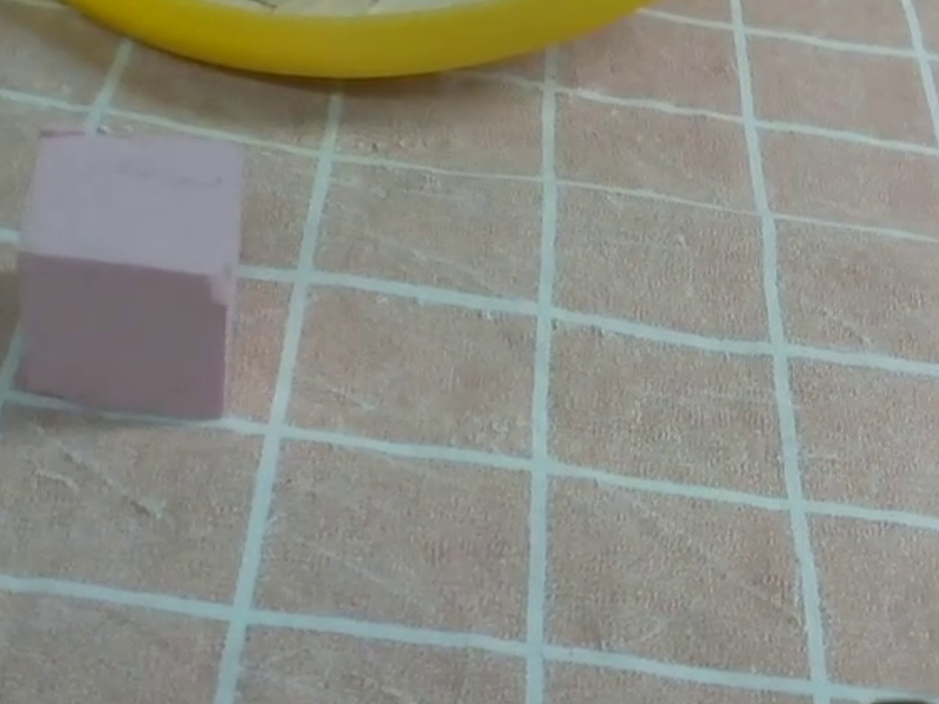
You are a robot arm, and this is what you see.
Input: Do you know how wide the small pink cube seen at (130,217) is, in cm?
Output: I'd say 3.4 cm.
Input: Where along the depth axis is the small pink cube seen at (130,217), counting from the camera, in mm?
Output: I'd estimate 253 mm.
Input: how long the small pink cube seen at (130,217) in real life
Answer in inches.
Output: 1.9 in or so.
